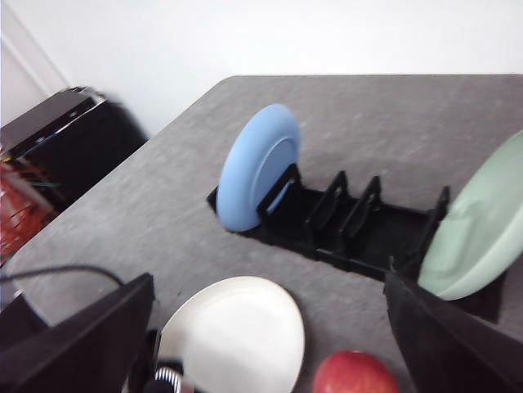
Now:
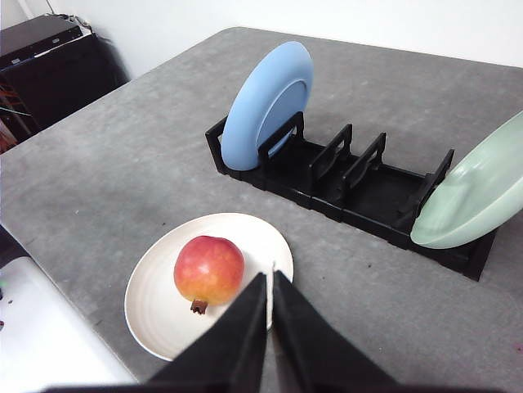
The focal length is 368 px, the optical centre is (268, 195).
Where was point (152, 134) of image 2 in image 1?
[163, 200]
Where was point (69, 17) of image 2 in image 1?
[82, 89]
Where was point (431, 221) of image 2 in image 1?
[439, 262]
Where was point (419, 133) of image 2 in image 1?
[418, 162]
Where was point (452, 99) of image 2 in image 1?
[448, 120]
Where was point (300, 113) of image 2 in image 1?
[293, 165]
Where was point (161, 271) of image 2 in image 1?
[179, 346]
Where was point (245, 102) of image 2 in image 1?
[233, 173]
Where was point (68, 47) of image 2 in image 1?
[84, 118]
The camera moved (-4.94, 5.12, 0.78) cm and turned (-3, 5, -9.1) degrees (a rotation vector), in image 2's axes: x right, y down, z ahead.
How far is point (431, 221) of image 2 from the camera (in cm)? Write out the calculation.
Match in image 1: (439, 262)
Lens distortion: small
With the camera's turn undone = (439, 262) rotated by (3, -5, 9.1) degrees = (390, 263)
Disparity in y = 263 - 221 = 42 px
Pixels from centre = 263 - 195 = 68 px
Depth = (focal length * move down - pixels from centre * move ahead) / disparity = (368 * 5.12 - 68 * 0.78) / 42 = (1884.16 - 53.04) / 42 = 1831.12 / 42 = 43.6 cm
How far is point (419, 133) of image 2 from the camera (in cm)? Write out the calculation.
Match in image 1: (418, 162)
Lens distortion: small
With the camera's turn undone = (418, 162) rotated by (3, -5, 9.1) degrees = (387, 165)
Disparity in x = 387 - 419 = -32 px
Pixels from centre = 387 - 268 = 119 px
Depth = (focal length * move right - pixels from centre * move ahead) / disparity = (368 * (-4.94) - 119 * 0.78) / (-32) = (-1817.92 - 92.82) / (-32) = -1910.74 / (-32) = 59.7 cm
